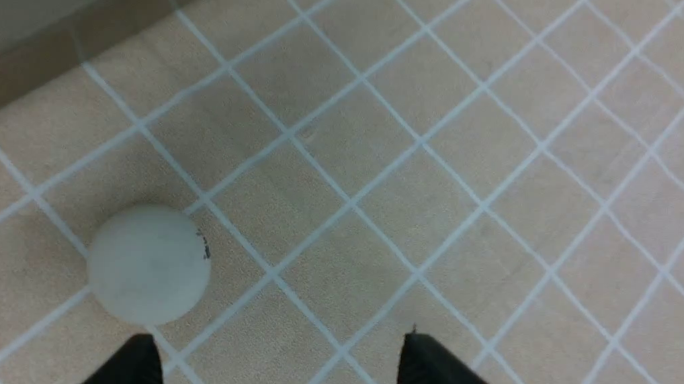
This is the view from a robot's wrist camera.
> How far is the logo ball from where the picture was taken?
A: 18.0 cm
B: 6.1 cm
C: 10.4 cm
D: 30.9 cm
A
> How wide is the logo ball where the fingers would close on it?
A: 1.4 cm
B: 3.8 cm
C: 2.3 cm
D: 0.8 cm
B
